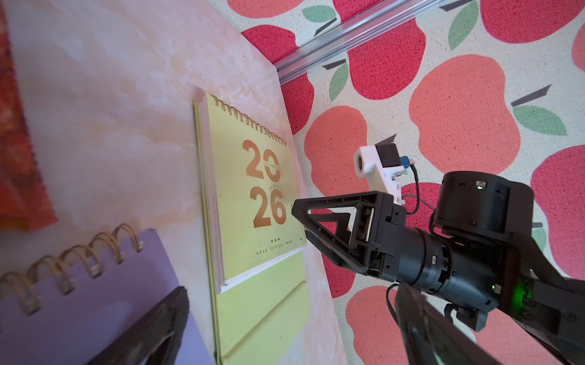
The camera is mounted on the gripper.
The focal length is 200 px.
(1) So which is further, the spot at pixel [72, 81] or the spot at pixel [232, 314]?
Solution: The spot at pixel [232, 314] is the more distant one.
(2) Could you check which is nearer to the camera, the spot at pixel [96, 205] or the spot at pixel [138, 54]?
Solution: It looks like the spot at pixel [96, 205] is nearer.
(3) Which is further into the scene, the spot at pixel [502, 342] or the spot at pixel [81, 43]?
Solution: Looks like the spot at pixel [502, 342].
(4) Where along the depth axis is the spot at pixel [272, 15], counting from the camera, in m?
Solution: Around 0.309 metres.
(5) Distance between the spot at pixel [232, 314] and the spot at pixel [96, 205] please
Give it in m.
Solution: The distance is about 0.107 metres.
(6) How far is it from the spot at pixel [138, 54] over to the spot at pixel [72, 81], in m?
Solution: It's about 0.048 metres.
